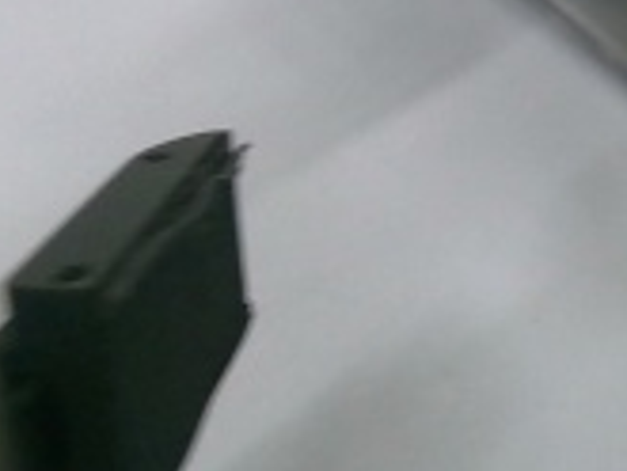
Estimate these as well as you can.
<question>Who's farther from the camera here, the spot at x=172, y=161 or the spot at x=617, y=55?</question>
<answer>the spot at x=617, y=55</answer>
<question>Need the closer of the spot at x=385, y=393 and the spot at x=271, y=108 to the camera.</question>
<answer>the spot at x=385, y=393</answer>
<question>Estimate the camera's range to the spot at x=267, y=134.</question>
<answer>16.5 centimetres</answer>
